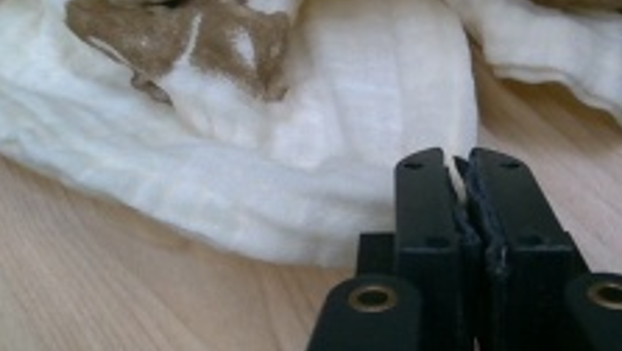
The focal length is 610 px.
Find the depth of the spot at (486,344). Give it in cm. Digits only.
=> 8
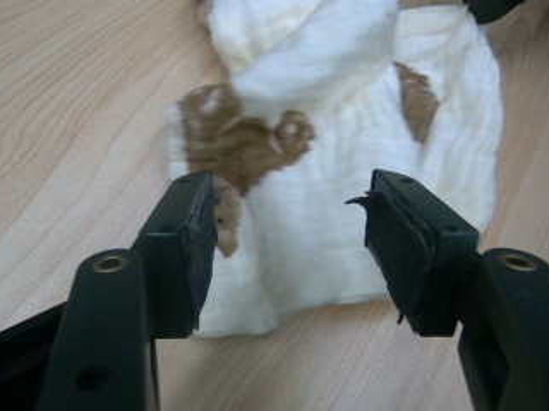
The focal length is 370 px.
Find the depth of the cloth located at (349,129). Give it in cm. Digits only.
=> 14
